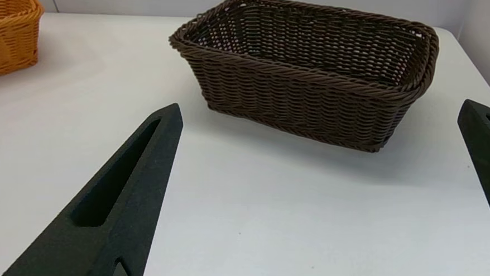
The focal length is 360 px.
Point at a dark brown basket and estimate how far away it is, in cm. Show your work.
Pixel: (287, 65)
Endpoints: (169, 41), (423, 93)
Apparent size = √((423 - 169)² + (93 - 41)²) = 259 px
True size ≈ 26.6 cm
Depth = focal length × true size / apparent size = 360 × 26.6 / 259 = 37.0 cm
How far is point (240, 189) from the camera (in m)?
0.345
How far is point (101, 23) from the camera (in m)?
0.664
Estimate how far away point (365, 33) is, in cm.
46.9
